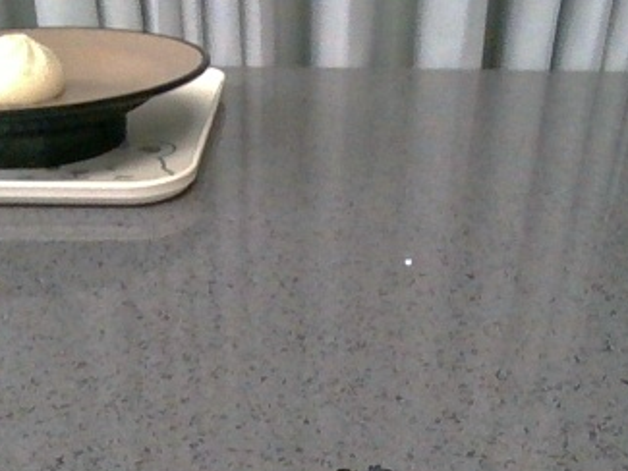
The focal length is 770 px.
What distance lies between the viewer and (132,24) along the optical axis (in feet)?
2.268

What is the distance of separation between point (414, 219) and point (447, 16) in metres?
0.367

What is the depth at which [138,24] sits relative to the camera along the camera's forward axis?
0.693 meters

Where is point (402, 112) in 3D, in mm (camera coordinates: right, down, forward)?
(64, -88, 576)

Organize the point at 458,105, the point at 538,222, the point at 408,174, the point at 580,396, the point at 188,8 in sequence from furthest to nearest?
1. the point at 188,8
2. the point at 458,105
3. the point at 408,174
4. the point at 538,222
5. the point at 580,396

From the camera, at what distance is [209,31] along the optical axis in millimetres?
700

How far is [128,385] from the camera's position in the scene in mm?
257

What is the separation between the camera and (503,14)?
0.725m

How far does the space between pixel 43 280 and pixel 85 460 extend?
0.123 metres

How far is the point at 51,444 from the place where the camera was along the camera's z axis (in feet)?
0.744

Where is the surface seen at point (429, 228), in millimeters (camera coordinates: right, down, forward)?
(57, -3, 388)

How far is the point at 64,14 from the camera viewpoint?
0.683 m

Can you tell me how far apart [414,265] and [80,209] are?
17.4 centimetres

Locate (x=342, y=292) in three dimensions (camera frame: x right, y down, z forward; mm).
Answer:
(12, 24, 323)

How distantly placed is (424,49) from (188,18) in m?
0.215

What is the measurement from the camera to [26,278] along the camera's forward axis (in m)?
0.325

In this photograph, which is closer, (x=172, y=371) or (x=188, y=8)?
(x=172, y=371)

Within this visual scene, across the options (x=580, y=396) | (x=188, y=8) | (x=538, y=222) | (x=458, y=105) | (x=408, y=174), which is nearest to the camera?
(x=580, y=396)

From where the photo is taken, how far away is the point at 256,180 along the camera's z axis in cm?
43.9

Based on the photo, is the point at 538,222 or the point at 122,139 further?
the point at 122,139

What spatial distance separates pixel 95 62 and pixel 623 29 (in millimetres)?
459

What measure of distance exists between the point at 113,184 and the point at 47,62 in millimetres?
127
